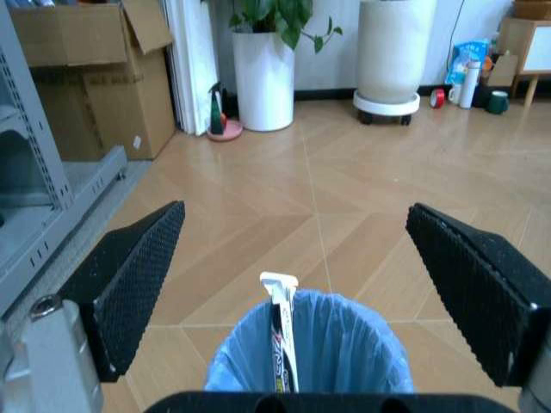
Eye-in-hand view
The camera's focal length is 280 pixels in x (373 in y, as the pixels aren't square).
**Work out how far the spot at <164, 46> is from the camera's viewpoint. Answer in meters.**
1.545 m

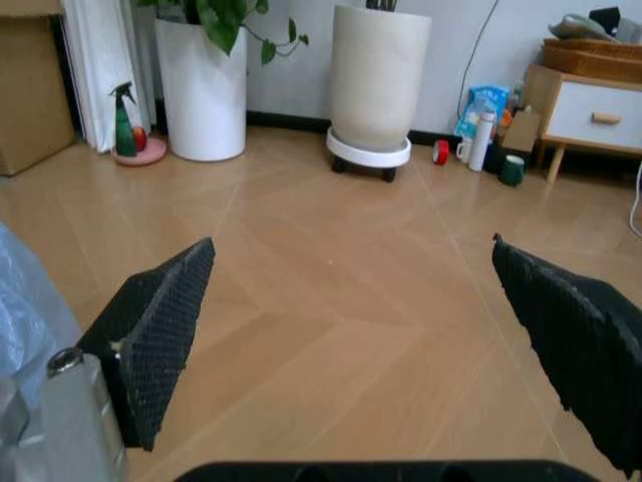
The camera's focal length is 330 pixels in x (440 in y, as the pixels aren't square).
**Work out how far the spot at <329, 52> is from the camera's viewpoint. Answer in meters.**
1.729 m

